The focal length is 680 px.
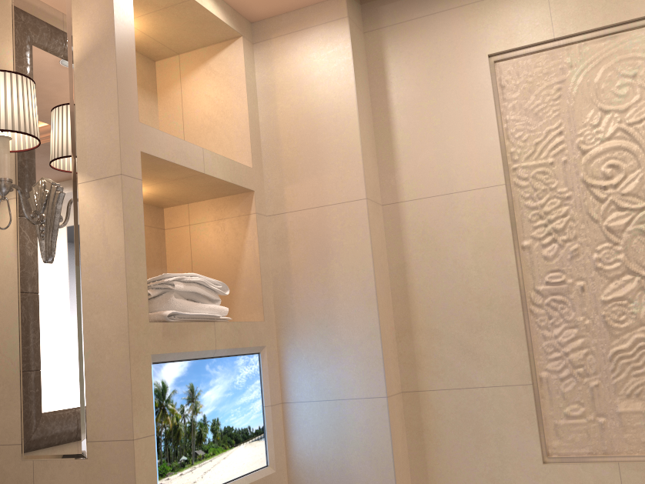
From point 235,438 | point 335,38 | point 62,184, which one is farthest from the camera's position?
point 335,38

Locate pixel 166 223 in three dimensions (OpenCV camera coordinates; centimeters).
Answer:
(-56, -7, 246)

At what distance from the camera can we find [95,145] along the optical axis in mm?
1733

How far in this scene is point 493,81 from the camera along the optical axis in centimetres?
228

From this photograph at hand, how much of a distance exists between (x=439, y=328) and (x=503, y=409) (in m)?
0.32

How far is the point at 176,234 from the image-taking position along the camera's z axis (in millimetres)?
2435

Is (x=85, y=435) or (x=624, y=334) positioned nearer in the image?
(x=85, y=435)

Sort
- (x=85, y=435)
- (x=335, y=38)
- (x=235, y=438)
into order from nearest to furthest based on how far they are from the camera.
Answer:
(x=85, y=435) < (x=235, y=438) < (x=335, y=38)

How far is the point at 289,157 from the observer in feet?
7.78

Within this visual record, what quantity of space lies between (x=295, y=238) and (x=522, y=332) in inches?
31.6

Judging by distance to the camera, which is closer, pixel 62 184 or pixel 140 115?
pixel 62 184

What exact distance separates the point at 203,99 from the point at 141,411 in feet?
4.02

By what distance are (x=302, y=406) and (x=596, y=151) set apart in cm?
125

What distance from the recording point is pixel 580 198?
2.14 metres

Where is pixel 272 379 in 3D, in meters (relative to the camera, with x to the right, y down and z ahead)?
(-0.16, 0.45, 2.25)

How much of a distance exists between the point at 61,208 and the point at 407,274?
1127 mm

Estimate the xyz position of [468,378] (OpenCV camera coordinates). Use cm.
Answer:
(47, 44, 220)

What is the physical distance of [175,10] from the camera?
2193 millimetres

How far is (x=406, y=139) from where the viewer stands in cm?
236

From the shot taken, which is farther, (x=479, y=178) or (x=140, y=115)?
(x=140, y=115)

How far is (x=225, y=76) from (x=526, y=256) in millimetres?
1206

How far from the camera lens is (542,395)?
83.7 inches

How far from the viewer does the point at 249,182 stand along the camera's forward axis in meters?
2.30
